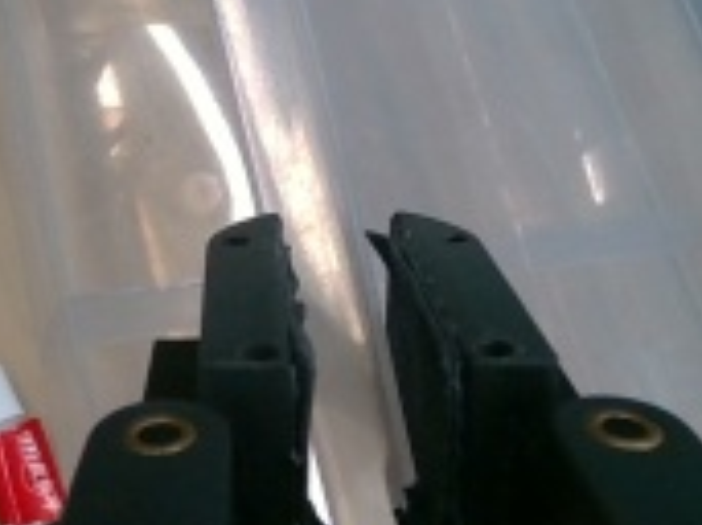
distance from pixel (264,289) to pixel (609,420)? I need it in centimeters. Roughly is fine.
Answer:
about 4 centimetres
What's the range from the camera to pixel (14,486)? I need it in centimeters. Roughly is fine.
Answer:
about 22 centimetres
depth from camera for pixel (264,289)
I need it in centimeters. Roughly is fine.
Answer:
about 9 centimetres
